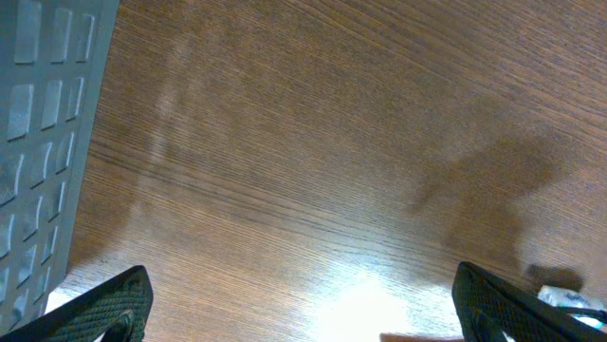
Estimate how much forward motion is left before the fingertips come level with the grey basket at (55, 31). Reply in plain English.
=> 0.09 m from the fingertips.
Do I correct left or right to get aligned with the grey basket? Reply in plain English.
=> Confirmed: left.
